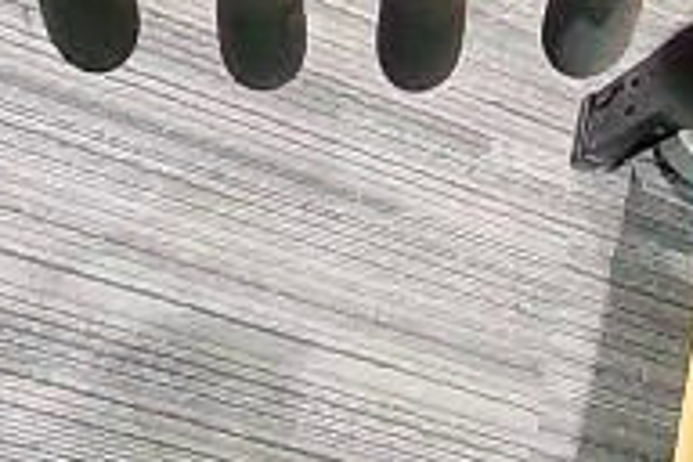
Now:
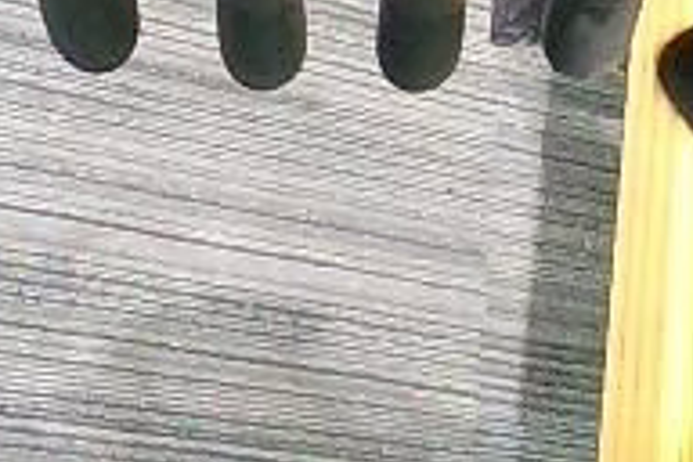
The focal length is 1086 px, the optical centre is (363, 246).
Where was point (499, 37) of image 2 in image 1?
[579, 161]
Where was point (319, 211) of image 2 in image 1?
[386, 312]
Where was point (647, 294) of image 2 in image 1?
out of view
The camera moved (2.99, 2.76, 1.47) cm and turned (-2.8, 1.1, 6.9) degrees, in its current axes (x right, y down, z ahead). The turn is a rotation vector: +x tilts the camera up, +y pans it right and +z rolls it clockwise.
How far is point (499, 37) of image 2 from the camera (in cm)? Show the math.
In image 1: (579, 161)
Lens distortion: small
Corrected for the turn = (579, 161) rotated by (2.8, -1.1, -6.9) degrees = (544, 84)
Disparity in y = 84 − 37 = 47 px
Pixels from centre = 84 − 246 = -162 px
Depth = (focal length × move down − pixels from centre × move ahead) ÷ disparity = (1086 × 2.76 − (-162) × 1.47) ÷ 47 = (2997.36 − (-238.14)) ÷ 47 = 3235.5 ÷ 47 = 68.8 cm
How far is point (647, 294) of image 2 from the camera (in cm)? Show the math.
In image 1: out of view, so can't triangulate
Depth ≈ 45.9 cm
